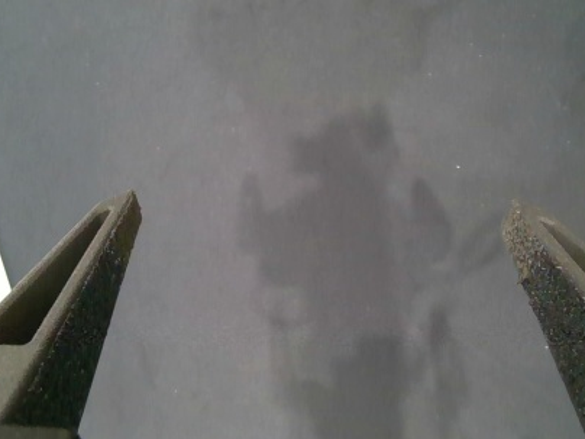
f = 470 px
1. Estimate how far from the lens point (511, 364) is.
~31.4 centimetres
2. Estimate how far from the lens point (197, 419) is.
~34.9 centimetres
3. Estimate how far from the lens point (416, 415) is.
~33.0 centimetres
4. Estimate how far from the lens point (426, 210) is.
~29.9 centimetres
